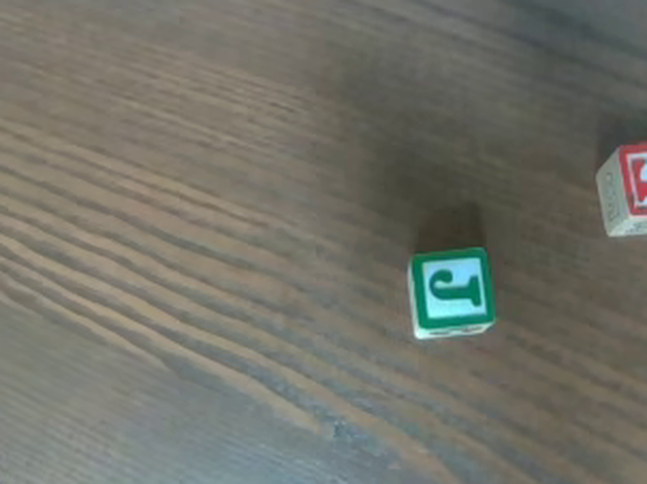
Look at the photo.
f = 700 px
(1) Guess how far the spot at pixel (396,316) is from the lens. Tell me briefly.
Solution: The spot at pixel (396,316) sits about 30.0 centimetres away.
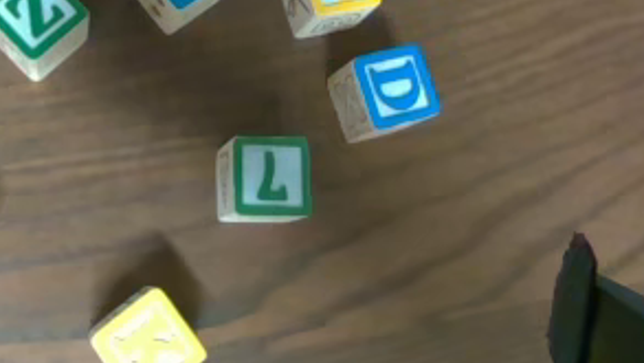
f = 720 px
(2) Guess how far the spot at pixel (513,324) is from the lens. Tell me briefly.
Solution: The spot at pixel (513,324) sits about 33.5 centimetres away.
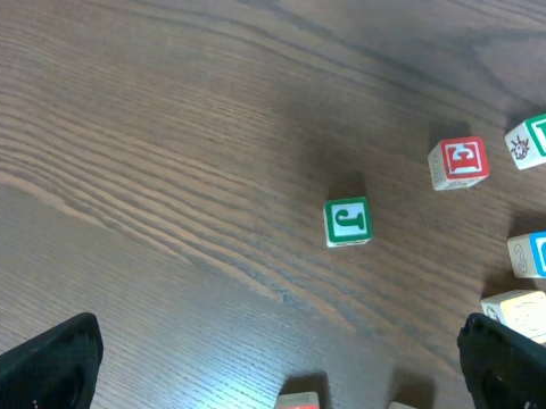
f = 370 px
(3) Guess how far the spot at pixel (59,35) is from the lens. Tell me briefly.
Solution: The spot at pixel (59,35) sits about 35.7 centimetres away.
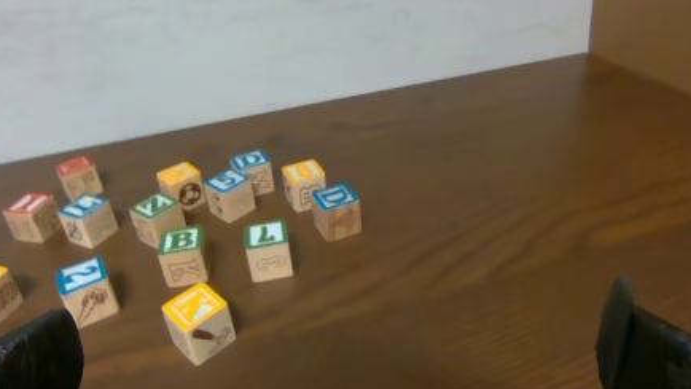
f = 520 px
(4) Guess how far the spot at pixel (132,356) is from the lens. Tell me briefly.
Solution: The spot at pixel (132,356) sits about 31.9 centimetres away.
